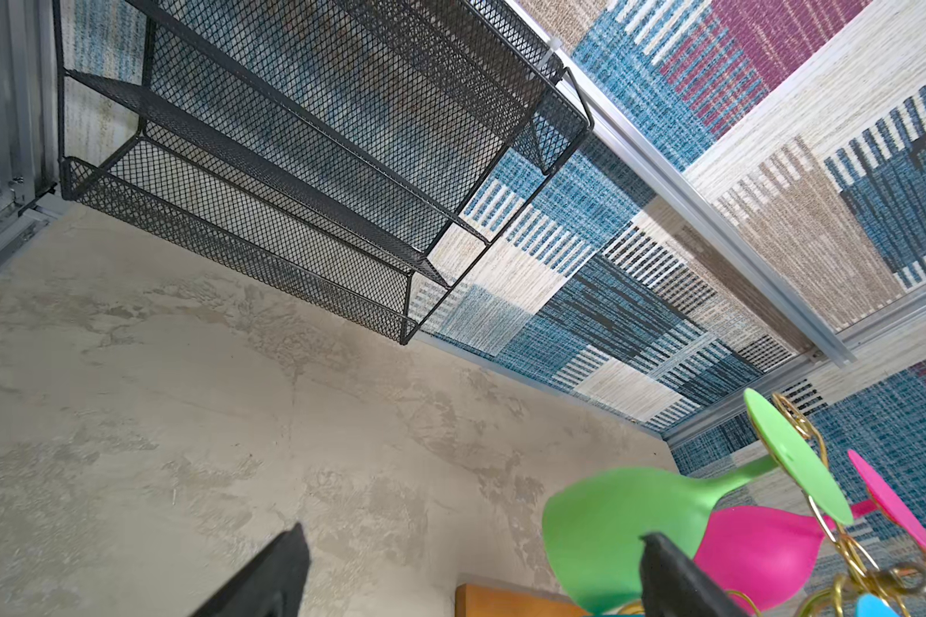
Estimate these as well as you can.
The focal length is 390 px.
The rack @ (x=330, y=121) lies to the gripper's left.
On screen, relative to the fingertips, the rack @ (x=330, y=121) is higher.
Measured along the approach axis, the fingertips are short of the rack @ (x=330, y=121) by 0.408 meters.
